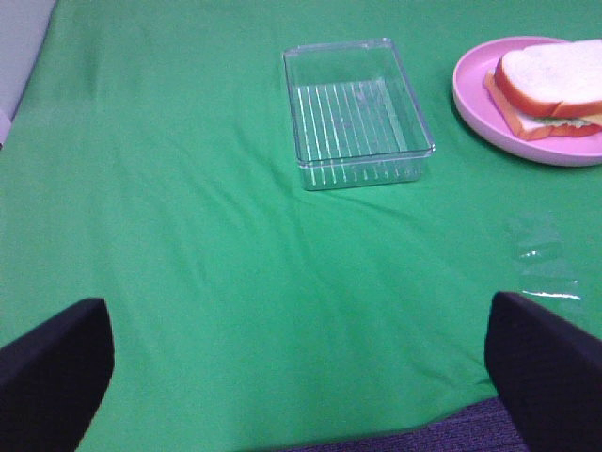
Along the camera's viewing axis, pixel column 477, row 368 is 36 centimetres out.
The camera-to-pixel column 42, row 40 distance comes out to 66 centimetres.
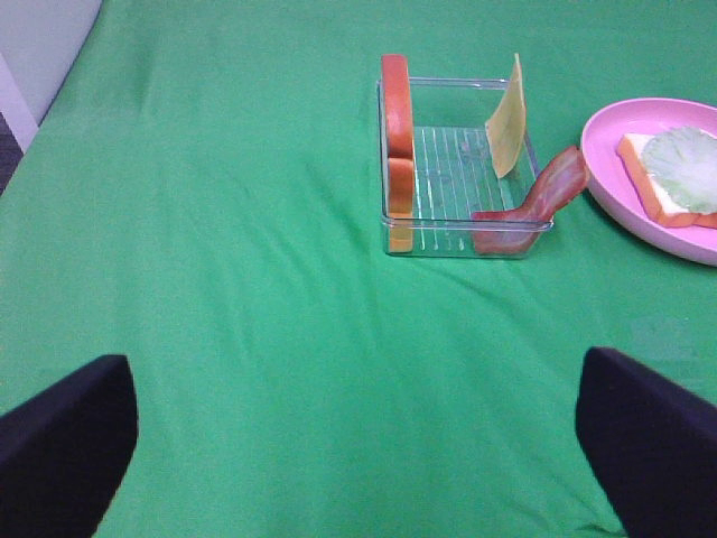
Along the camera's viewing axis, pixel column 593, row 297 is 44 centimetres out.
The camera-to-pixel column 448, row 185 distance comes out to 51 centimetres.
